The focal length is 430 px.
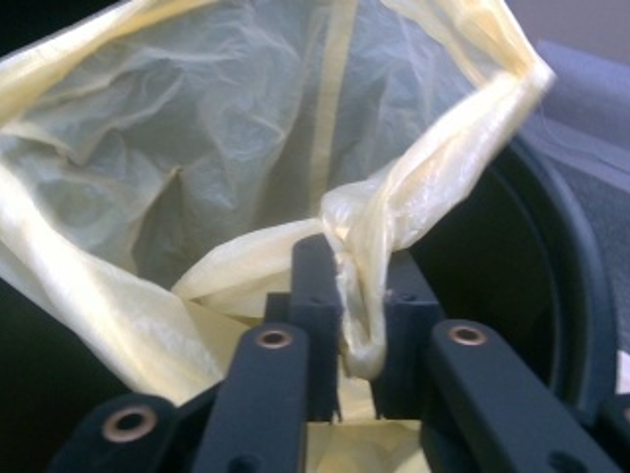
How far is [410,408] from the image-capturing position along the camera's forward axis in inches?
3.26

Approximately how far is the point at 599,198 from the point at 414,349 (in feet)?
5.107

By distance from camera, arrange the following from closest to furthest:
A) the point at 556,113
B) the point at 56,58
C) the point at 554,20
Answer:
the point at 56,58 → the point at 554,20 → the point at 556,113

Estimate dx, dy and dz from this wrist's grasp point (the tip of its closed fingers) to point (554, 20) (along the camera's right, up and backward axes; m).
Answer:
(0.733, 0.674, -1.221)

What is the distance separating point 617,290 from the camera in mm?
1145

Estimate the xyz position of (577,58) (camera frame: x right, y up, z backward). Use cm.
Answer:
(115.2, 78.2, -189.4)

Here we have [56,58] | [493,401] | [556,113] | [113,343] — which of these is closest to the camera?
[493,401]

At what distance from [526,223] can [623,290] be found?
4.033ft

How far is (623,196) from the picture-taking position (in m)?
1.364

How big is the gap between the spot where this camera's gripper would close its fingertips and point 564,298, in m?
0.085

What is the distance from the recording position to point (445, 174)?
0.322 ft

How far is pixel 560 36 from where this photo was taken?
134.8 centimetres

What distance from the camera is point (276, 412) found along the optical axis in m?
0.054

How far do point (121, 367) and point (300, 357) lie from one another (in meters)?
0.064

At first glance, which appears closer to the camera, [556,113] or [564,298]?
[564,298]

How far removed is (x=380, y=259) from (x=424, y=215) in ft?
0.050

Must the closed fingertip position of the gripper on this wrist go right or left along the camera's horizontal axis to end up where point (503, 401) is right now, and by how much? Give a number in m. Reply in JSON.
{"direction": "right", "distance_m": 0.019}

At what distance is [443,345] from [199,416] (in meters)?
0.039

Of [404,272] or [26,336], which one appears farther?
[26,336]

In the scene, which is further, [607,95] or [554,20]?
[607,95]

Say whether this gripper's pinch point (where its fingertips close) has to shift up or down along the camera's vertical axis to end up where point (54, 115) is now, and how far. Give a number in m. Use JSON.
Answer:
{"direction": "up", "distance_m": 0.062}

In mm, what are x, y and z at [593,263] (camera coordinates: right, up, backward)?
(90, -9, -141)

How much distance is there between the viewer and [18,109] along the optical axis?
184 mm

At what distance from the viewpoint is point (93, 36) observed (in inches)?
6.99

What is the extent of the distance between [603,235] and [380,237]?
4.710ft

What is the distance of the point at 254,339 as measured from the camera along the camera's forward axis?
0.227 feet

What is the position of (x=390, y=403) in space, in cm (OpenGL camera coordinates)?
(1.5, -3.2, -8.3)
